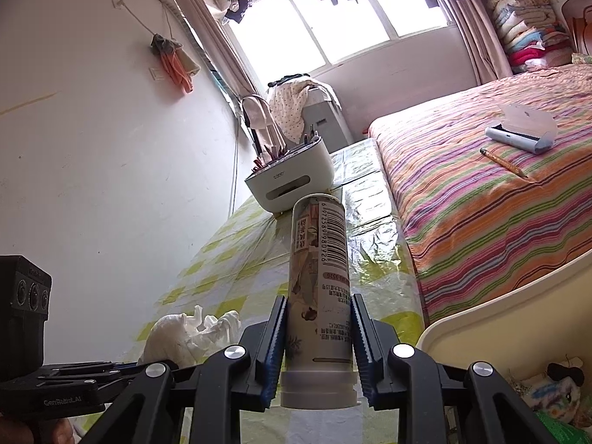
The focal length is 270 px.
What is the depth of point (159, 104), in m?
0.990
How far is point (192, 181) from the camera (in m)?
1.107
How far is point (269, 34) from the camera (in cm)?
219.8
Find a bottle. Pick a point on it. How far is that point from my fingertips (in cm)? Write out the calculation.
Where the fingertips would meet: at (321, 308), depth ~ 12.9 cm
Bottle: at (318, 278), depth ~ 11.2 cm
Forward = object depth - fingertip depth = 11.2 - 12.9 = -1.7 cm
Right of the fingertips ~ -0.1 cm
Down from the fingertips ~ -1.8 cm
Straight-line distance = sqrt(forward**2 + right**2 + down**2) = sqrt((-1.7)**2 + (-0.1)**2 + (-1.8)**2) = 2.5 cm
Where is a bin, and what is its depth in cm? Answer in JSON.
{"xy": [534, 287], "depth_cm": 14.8}
